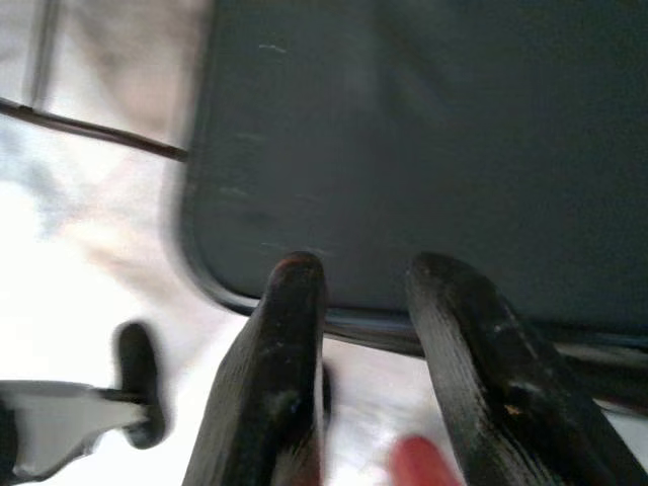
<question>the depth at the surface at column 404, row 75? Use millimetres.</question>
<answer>about 240 mm</answer>
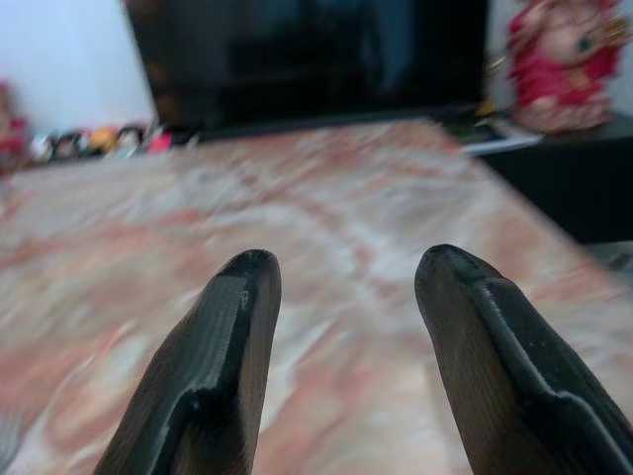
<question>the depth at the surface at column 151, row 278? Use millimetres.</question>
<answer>about 387 mm</answer>
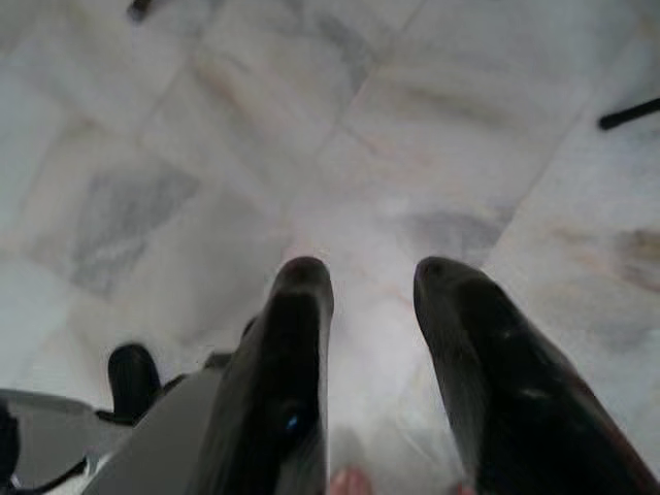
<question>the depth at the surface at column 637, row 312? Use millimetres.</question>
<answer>about 650 mm</answer>
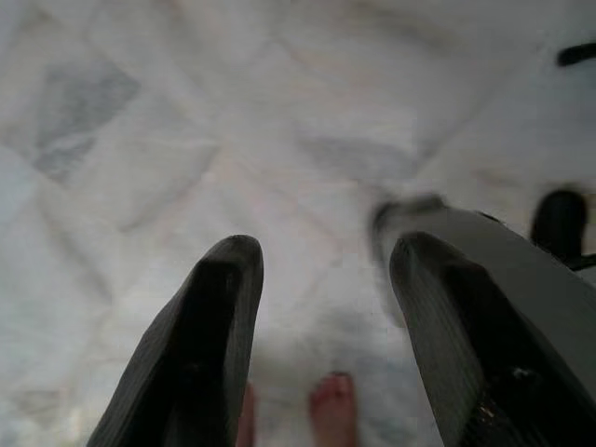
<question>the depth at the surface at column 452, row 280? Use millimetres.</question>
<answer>about 71 mm</answer>
